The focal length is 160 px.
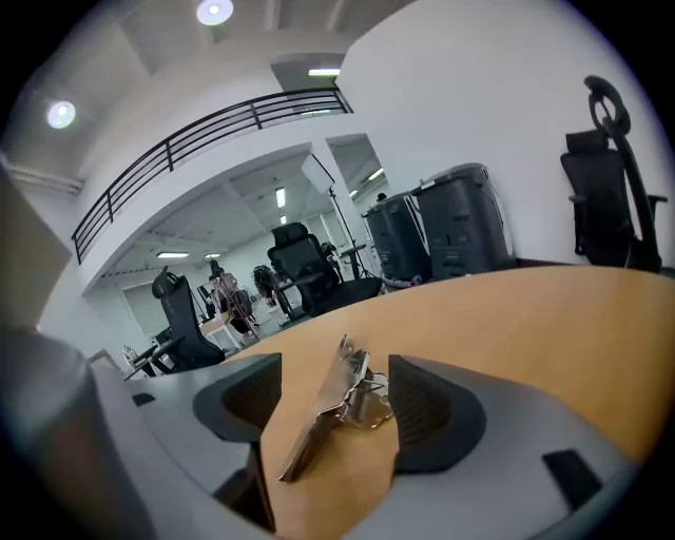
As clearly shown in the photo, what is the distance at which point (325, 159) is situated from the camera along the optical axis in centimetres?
212.3

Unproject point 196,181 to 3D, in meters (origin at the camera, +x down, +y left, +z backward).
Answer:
(-1.327, 1.931, -1.632)

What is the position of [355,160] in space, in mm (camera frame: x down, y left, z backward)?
(-3174, -577, -3816)

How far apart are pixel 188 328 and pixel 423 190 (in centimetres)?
199.4

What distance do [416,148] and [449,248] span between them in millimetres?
1527

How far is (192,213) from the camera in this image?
2.50 metres

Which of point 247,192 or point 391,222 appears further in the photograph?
point 247,192

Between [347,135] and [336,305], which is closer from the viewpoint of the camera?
[336,305]

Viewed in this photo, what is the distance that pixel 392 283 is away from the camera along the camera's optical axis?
1997mm

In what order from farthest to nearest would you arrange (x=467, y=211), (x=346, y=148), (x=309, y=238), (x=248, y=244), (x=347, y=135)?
(x=248, y=244) → (x=346, y=148) → (x=347, y=135) → (x=309, y=238) → (x=467, y=211)

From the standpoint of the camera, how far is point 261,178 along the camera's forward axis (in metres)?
2.81

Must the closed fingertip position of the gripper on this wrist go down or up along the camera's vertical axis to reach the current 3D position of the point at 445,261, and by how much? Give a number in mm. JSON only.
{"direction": "up", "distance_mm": 193}

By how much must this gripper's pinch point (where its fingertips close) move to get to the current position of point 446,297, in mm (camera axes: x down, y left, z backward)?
(-15, -205, -143)

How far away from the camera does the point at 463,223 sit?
96.7cm

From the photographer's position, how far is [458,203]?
934 millimetres

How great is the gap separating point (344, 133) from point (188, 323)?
3209 millimetres

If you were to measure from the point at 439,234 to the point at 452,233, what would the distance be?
14.1 cm

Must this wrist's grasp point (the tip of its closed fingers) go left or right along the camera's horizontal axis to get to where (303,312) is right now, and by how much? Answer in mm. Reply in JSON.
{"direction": "left", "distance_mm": 480}

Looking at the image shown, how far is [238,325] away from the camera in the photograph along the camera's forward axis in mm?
2465

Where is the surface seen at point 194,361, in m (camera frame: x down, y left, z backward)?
(0.551, 0.913, -0.772)

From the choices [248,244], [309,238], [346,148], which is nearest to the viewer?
[309,238]

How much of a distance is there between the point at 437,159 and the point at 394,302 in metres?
2.18

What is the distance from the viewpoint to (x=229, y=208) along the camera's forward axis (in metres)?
3.19

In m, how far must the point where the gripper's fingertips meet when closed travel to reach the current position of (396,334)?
0.17

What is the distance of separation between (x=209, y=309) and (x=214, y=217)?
11.991 feet

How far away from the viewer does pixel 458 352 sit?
6.09 inches

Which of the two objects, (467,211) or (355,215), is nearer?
(467,211)
